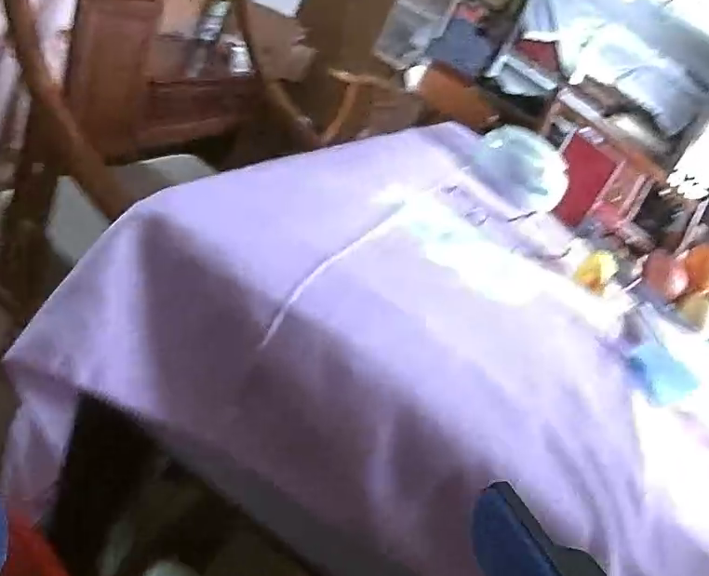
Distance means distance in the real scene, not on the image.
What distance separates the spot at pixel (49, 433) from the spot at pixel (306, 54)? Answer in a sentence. Going straight from the spot at pixel (49, 433) to the spot at pixel (306, 54) covers 234.0 cm.
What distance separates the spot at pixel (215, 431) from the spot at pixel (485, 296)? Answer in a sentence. Going straight from the spot at pixel (215, 431) to the spot at pixel (485, 296) covers 23.8 cm.
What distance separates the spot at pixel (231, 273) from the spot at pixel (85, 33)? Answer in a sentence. Going straight from the spot at pixel (231, 273) to the spot at pixel (85, 33) covers 66.1 cm.
